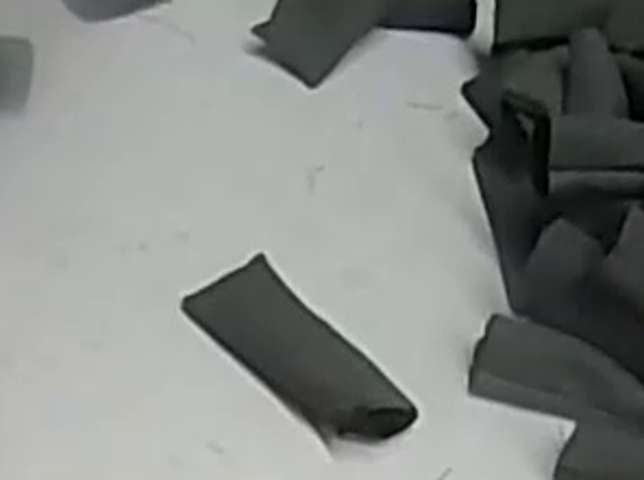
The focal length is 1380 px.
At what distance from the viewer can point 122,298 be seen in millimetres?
583

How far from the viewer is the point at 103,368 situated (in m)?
0.556

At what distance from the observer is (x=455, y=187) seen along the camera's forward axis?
25.90 inches

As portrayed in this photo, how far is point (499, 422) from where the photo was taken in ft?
1.801

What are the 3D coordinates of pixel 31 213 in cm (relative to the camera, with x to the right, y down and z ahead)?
(-12.8, -1.1, 61.0)

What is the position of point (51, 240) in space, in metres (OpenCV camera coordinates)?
(-0.118, 0.000, 0.602)

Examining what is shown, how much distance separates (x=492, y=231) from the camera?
0.636 m

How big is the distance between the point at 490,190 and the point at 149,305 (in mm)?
178

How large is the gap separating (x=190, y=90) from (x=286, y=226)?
0.336 feet

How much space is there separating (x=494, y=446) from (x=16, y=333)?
7.86 inches

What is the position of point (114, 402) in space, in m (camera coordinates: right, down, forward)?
(-0.082, 0.064, 0.542)

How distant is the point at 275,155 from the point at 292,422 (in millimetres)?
161

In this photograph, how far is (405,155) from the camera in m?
0.671

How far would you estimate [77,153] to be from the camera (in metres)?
0.643

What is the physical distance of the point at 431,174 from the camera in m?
0.663

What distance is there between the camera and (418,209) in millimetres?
646

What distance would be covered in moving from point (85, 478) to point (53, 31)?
0.279 meters

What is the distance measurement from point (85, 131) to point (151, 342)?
0.435 ft
